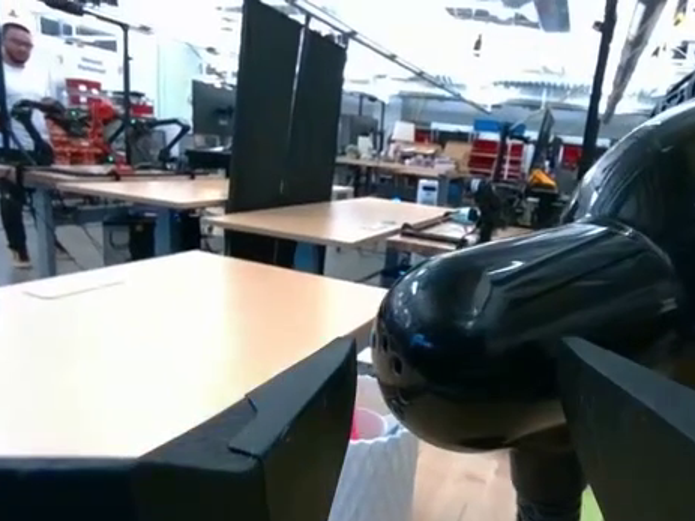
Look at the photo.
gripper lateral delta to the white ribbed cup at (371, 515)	left 4.8 cm
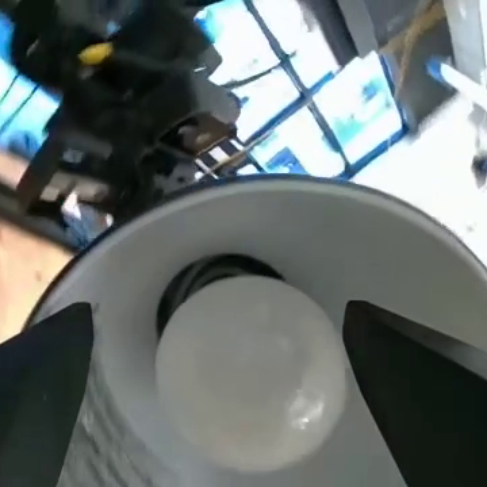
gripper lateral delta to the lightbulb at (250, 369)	right 1.1 cm
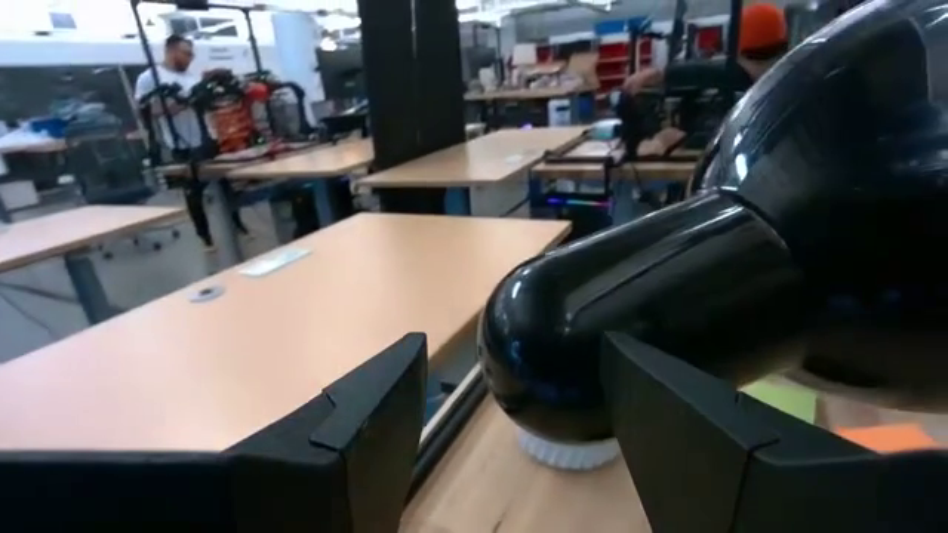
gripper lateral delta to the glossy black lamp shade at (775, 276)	right 6.1 cm
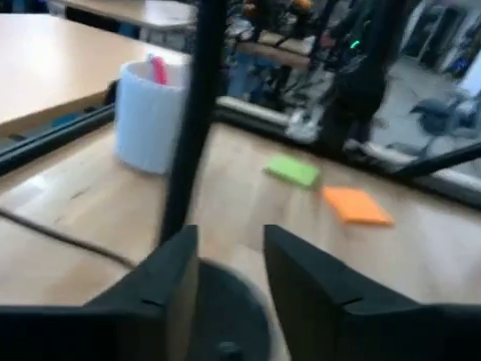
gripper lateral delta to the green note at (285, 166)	right 11.6 cm
